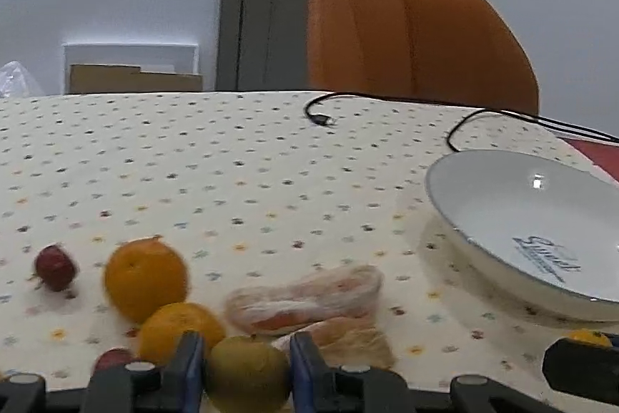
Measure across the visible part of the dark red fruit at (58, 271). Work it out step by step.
Real size ≈ 2.3 cm
Endpoints: (39, 252), (70, 283)
Size in the image = √((70 - 39)² + (283 - 252)²) = 44 px
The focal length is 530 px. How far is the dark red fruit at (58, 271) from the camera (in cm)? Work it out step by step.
Distance = focal length × real size / size in the image = 530 × 2.3 / 44 = 27.7 cm
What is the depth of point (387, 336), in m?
0.27
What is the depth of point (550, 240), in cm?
35.2
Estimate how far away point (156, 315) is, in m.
0.22
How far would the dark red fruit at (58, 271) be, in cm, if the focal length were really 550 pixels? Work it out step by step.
Distance = focal length × real size / size in the image = 550 × 2.3 / 44 = 28.8 cm
